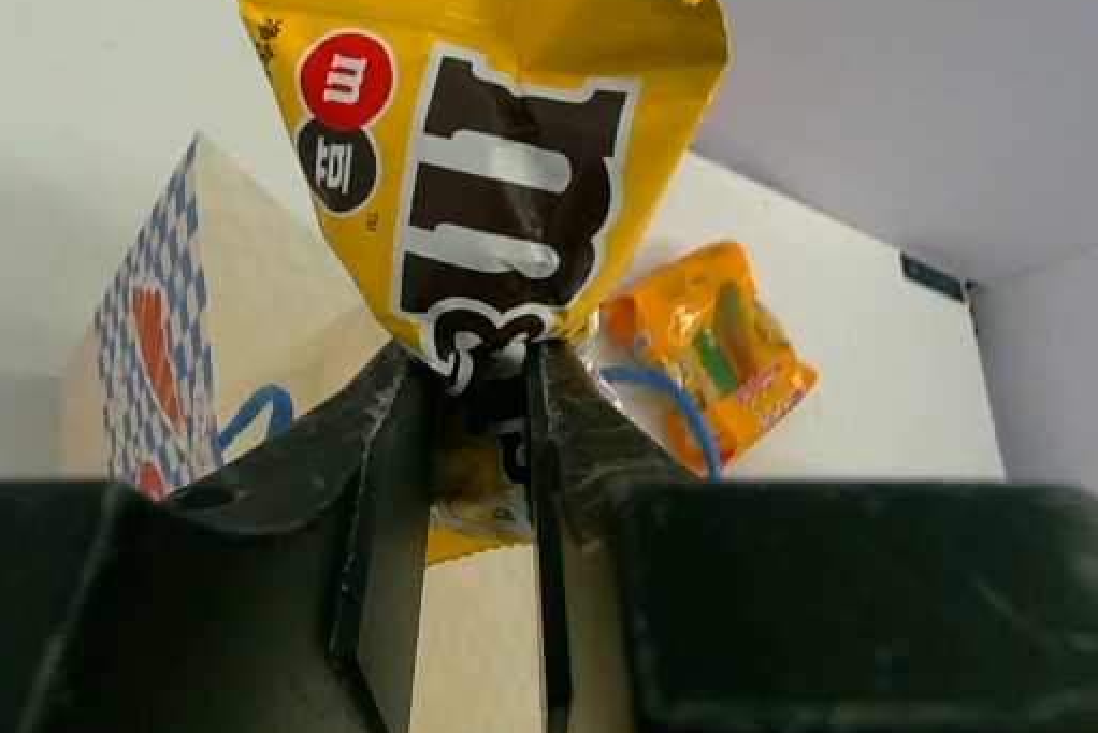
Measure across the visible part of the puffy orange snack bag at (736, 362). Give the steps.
Real size ≈ 14.6 cm
Edges: (657, 271), (782, 415)
Size in pixels = √((782 − 657)² + (415 − 271)²) = 191 px
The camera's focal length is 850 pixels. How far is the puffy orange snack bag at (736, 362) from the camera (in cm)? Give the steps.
Depth = focal length × real size / size in pixels = 850 × 14.6 / 191 = 65.0 cm
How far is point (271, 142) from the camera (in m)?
0.59
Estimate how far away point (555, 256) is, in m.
0.11
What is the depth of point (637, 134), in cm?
10.3
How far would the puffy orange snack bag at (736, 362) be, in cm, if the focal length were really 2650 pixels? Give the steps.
Depth = focal length × real size / size in pixels = 2650 × 14.6 / 191 = 202.6 cm
